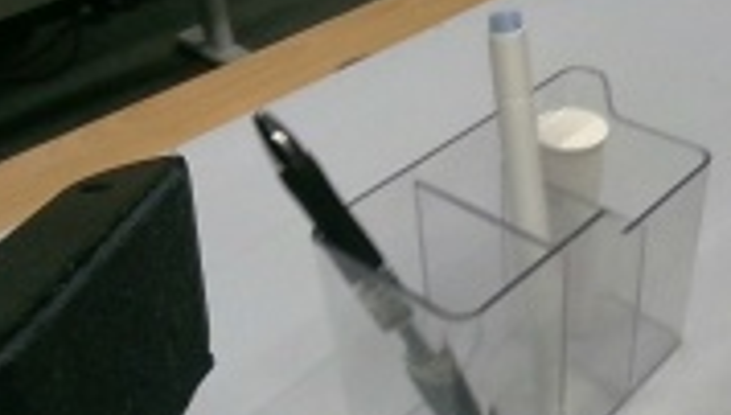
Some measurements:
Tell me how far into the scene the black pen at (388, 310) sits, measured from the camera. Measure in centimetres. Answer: 24.3 centimetres
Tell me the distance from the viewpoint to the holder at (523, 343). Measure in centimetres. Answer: 24.3 centimetres
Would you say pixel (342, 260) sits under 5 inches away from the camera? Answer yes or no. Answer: no
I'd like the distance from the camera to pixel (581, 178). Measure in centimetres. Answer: 30.8 centimetres
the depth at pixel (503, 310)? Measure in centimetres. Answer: 22.8 centimetres
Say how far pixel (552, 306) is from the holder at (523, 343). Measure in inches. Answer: 0.5 inches
